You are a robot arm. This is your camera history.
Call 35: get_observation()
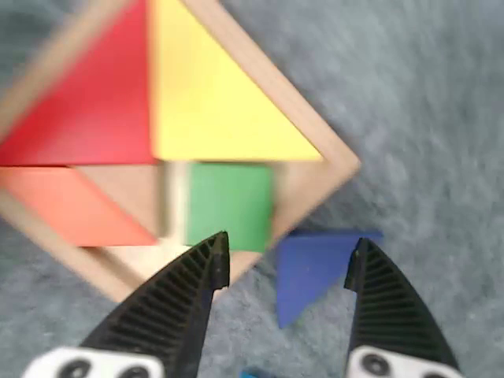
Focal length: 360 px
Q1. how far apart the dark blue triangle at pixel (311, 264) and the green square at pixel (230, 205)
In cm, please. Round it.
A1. Approximately 5 centimeters.

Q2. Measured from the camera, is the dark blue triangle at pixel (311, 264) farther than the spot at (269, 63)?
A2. Yes.

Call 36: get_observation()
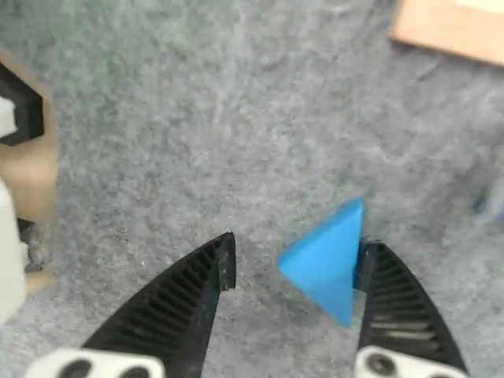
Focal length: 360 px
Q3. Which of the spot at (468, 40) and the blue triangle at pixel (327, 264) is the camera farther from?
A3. Farther: the blue triangle at pixel (327, 264)

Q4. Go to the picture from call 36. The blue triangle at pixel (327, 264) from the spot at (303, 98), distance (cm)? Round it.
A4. Approximately 5 centimeters.

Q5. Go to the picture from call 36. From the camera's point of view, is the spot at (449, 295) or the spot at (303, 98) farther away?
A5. I think the spot at (449, 295).

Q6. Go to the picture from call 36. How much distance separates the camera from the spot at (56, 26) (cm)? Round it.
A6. It's 10 centimeters away.

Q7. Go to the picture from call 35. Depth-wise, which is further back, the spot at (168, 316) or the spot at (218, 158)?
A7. The more distant is the spot at (218, 158).

